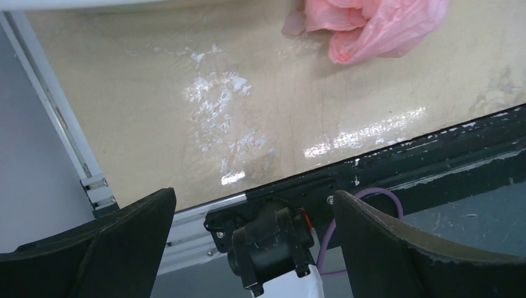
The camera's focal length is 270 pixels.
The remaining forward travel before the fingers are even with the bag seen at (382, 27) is 17.0 cm.
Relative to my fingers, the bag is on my right.
